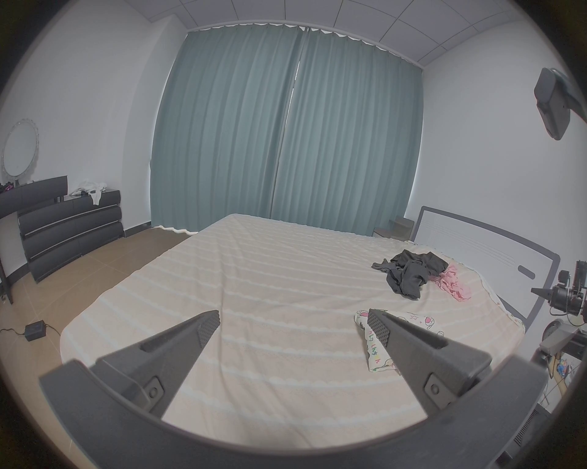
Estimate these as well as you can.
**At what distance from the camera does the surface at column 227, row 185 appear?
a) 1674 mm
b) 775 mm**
a

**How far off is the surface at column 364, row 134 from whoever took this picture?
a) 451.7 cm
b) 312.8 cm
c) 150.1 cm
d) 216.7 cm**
c

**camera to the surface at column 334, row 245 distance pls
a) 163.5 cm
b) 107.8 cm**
b

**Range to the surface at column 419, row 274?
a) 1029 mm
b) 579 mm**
b

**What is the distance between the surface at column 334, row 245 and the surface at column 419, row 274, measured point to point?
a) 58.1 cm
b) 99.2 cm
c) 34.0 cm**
a

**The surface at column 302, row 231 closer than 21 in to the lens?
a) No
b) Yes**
a

